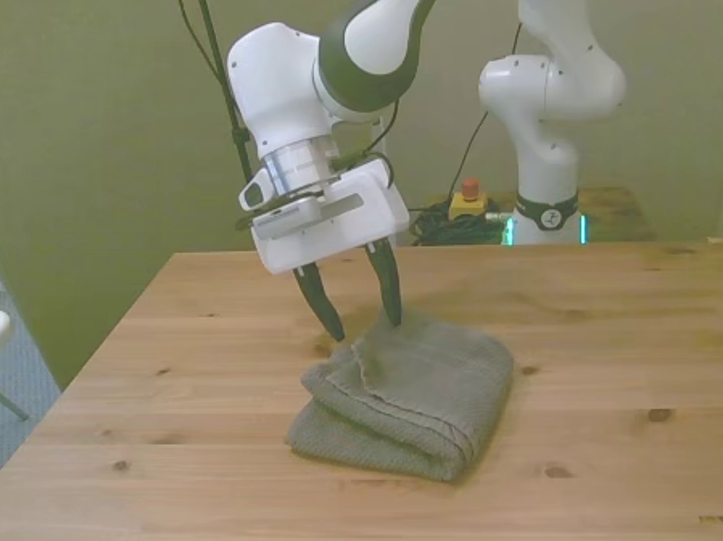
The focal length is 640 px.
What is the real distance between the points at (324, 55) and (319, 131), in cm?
9.2
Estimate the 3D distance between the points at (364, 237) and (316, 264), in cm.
10.1
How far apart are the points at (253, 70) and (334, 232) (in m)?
0.187
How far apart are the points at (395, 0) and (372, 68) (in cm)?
7.8
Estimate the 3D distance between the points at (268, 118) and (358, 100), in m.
0.108
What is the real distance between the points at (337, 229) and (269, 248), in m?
0.105
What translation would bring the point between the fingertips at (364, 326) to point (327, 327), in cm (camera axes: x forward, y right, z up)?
1.1, -4.6, -0.2
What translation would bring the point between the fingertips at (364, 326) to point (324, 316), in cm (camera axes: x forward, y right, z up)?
0.7, -4.9, 1.1
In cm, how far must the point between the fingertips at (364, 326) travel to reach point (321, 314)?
5.6
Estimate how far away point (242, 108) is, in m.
0.681
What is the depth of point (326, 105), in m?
0.702
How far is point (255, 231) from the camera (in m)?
0.750
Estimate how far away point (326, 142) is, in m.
0.693
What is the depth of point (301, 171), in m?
0.678
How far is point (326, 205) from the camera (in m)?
0.704
